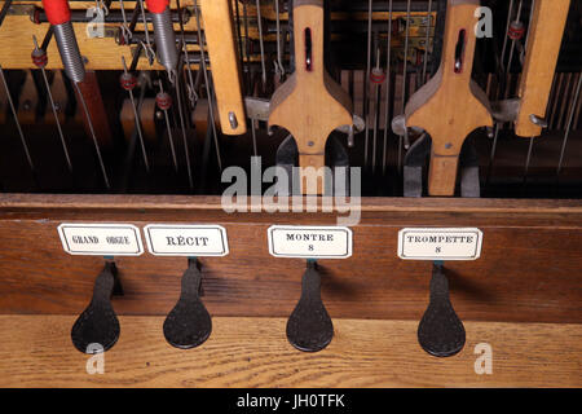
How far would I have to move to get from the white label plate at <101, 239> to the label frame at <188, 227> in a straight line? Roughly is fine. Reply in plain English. It's about 11 cm.
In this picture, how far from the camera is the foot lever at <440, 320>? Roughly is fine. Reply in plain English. About 110 cm from the camera.
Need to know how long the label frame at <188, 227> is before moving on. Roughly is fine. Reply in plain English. I'd put the label frame at <188, 227> at 10 cm.
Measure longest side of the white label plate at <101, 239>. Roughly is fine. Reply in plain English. Best guess, 10 cm.
